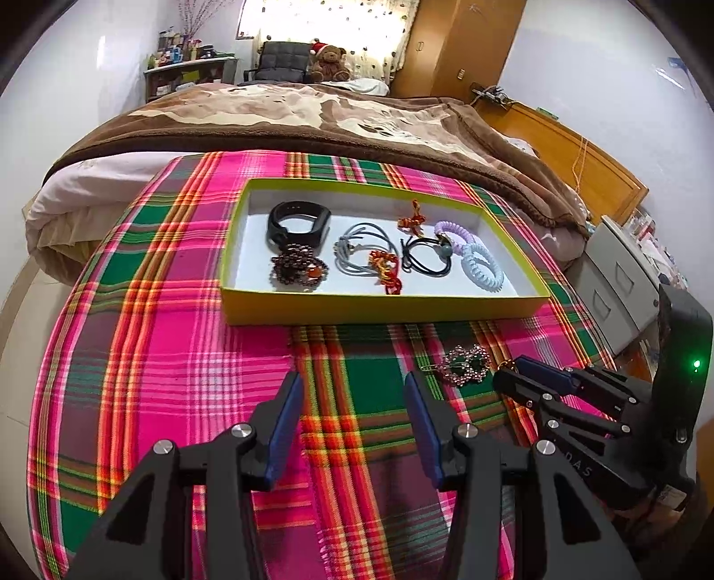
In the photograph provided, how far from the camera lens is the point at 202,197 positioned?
25.0 cm

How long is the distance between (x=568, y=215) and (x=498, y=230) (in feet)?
2.12

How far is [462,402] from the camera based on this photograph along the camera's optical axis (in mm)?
167

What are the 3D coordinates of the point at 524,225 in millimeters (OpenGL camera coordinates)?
(294, 139, -389)

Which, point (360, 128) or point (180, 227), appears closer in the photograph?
point (180, 227)

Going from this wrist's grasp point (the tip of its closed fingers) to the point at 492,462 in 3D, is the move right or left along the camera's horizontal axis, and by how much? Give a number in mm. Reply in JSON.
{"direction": "right", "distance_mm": 39}

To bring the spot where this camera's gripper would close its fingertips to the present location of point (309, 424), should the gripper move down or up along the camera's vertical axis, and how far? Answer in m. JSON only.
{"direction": "down", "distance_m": 0.029}

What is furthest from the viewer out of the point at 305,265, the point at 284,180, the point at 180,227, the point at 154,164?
the point at 154,164

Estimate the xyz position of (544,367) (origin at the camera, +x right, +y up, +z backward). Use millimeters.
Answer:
(147, -46, -170)

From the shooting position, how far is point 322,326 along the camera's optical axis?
0.18 meters

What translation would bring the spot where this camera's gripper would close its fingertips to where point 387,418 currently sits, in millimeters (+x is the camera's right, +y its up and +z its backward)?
(21, -30, -21)

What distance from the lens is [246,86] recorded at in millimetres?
1130

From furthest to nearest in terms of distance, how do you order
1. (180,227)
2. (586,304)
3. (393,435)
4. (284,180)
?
(586,304), (284,180), (180,227), (393,435)

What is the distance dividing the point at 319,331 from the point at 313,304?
0.080ft

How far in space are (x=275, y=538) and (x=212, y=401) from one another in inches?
3.22

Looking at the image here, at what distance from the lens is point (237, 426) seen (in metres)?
0.08

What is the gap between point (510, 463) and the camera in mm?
65

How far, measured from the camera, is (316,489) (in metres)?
0.12

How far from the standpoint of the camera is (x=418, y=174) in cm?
40.3

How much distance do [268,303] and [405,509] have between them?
5.53 inches

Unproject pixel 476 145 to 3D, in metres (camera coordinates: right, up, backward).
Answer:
(0.619, 0.812, -1.102)

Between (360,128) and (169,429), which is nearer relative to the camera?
(169,429)

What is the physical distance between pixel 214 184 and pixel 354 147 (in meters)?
0.32

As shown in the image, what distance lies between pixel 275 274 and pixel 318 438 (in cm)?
12.2

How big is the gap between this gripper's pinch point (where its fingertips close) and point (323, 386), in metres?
0.03

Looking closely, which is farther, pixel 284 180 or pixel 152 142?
pixel 152 142

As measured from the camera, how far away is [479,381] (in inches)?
7.07
